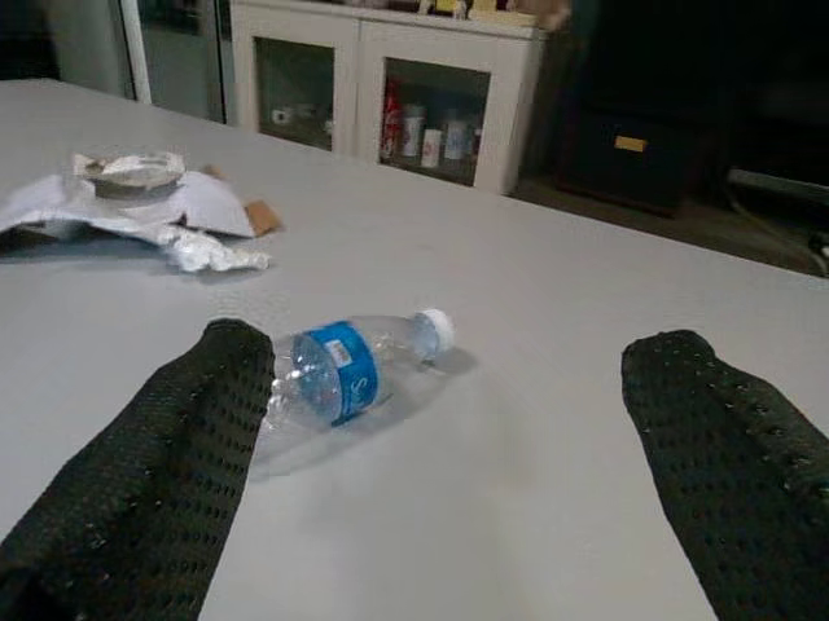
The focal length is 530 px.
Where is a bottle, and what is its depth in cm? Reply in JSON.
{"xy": [338, 369], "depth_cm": 26.3}
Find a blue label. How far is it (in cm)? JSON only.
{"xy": [343, 343], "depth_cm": 27.1}
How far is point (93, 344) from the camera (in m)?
0.323
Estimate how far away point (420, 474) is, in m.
0.260
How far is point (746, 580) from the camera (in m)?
0.067
